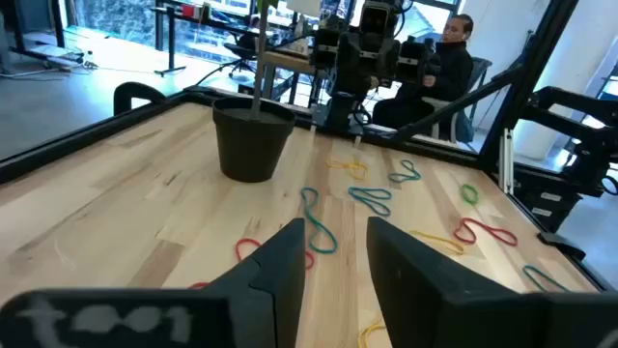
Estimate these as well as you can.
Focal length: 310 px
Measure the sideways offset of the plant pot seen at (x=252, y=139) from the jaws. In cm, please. Left: 9.0 centimetres
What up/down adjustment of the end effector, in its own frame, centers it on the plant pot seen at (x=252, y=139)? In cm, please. Down: 4.0 centimetres
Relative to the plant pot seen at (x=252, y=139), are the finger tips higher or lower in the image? Lower
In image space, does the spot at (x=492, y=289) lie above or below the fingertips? Below
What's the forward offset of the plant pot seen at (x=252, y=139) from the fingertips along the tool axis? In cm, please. 31.3 centimetres
